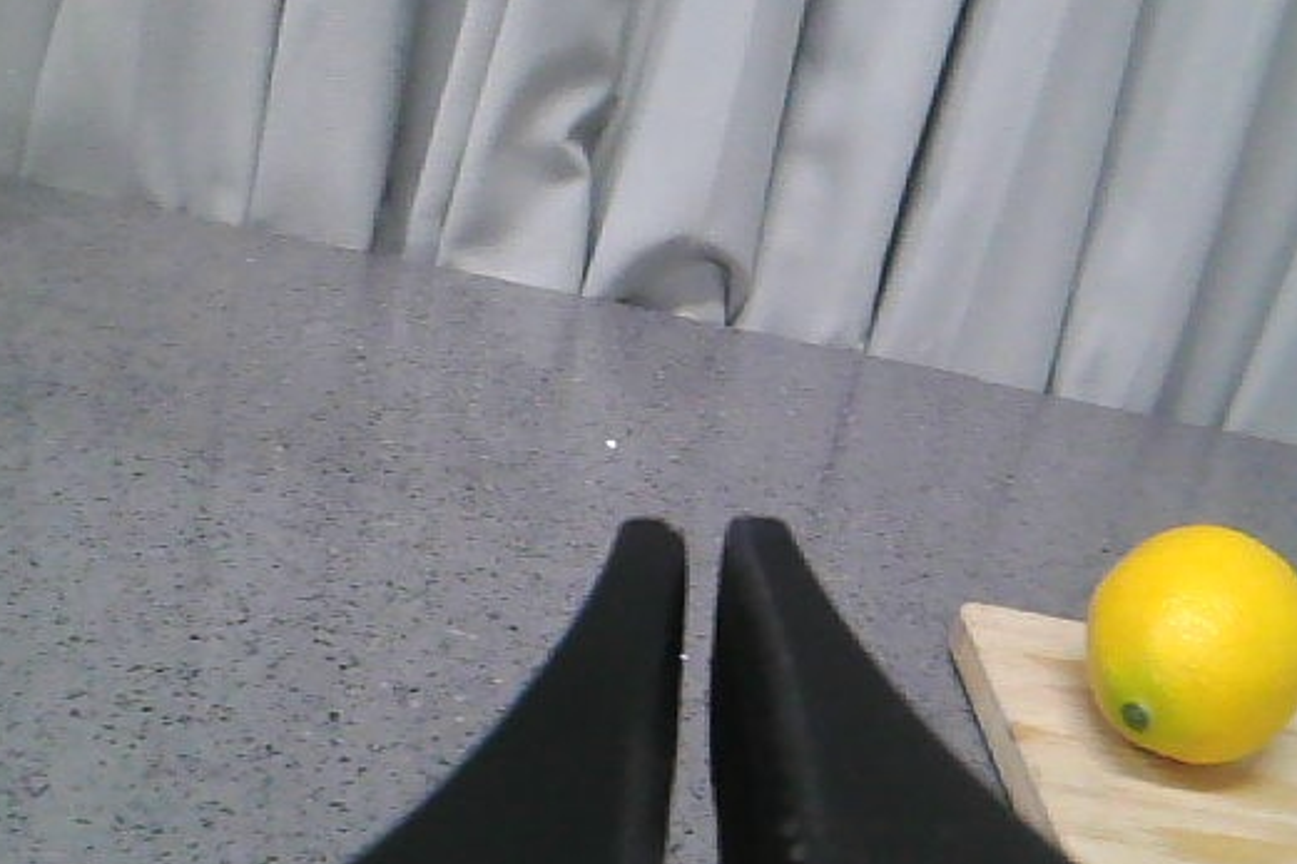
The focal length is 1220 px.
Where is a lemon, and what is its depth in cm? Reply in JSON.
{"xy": [1206, 628], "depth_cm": 36.9}
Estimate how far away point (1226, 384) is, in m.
0.802
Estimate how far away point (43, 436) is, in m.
0.455
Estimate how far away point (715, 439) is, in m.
0.593
